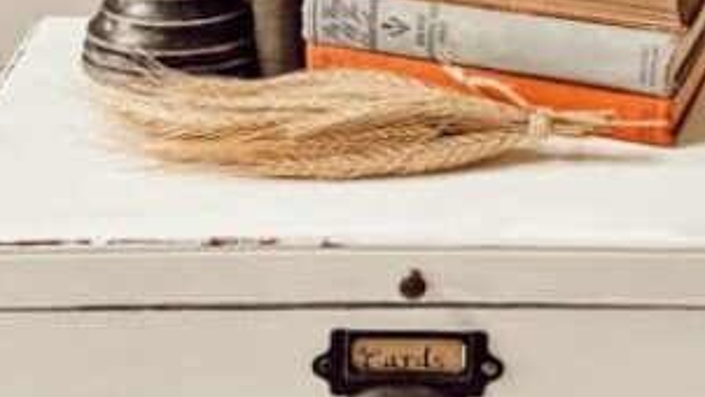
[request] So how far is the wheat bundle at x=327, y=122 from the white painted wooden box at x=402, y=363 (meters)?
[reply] roughly 0.110 meters
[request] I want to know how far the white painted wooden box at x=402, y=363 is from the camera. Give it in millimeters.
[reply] Its depth is about 1014 millimeters.
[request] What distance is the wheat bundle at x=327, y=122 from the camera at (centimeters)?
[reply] It's roughly 104.2 centimeters from the lens.
